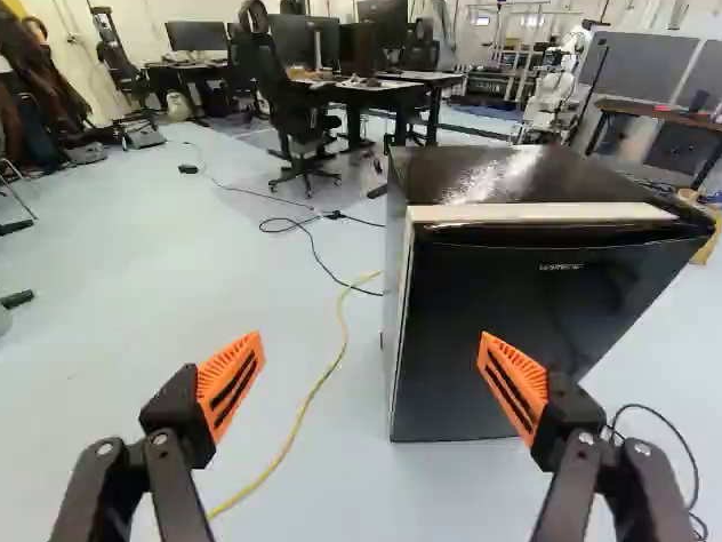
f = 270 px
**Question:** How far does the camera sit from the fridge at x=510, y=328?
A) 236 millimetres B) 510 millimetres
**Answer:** B) 510 millimetres

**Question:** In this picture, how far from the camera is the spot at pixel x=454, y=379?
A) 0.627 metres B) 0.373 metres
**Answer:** A) 0.627 metres

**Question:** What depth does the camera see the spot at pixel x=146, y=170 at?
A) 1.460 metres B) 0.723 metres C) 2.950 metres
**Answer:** C) 2.950 metres

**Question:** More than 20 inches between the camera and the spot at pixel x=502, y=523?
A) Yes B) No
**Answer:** A) Yes

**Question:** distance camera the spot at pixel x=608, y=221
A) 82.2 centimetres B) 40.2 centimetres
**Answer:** B) 40.2 centimetres

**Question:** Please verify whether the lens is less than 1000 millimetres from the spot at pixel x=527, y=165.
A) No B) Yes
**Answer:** B) Yes

